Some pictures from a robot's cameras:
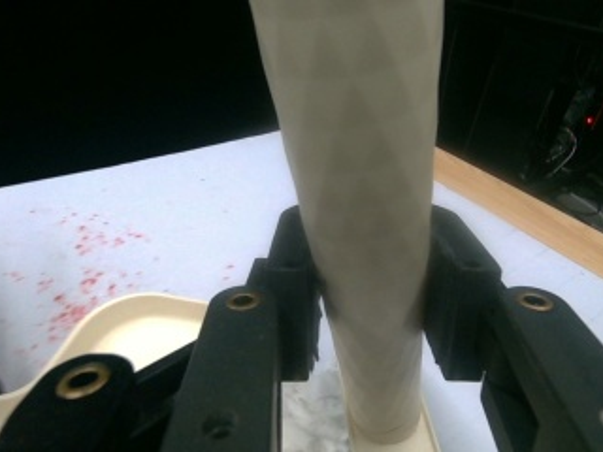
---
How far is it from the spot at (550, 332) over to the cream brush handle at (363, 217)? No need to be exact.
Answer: ~0.03 m
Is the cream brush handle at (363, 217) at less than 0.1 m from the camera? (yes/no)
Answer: yes
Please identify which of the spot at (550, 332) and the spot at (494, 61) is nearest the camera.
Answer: The spot at (550, 332), I think.
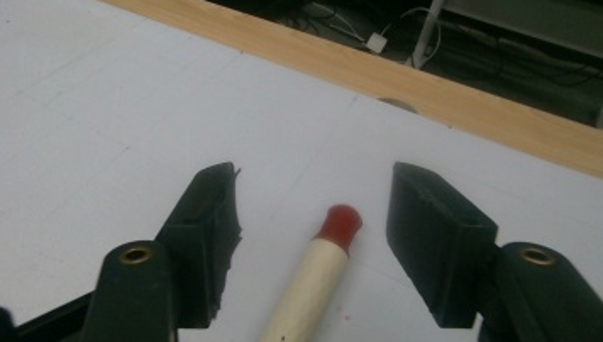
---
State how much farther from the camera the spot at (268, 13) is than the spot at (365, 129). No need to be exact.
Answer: The gap is 1.35 m.
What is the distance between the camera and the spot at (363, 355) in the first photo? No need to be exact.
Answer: 0.09 m.
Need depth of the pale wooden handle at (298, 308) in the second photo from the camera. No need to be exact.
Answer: The depth is 0.17 m.
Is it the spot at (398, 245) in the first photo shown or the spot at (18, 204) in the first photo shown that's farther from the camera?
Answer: The spot at (18, 204) in the first photo shown is further.
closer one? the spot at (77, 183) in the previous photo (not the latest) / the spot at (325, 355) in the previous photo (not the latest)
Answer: Pretty sure it's the spot at (325, 355) in the previous photo (not the latest).
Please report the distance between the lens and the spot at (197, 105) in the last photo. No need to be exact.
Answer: About 0.30 m from the camera.
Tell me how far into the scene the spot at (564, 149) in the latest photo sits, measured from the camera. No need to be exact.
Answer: Maybe 0.32 m.
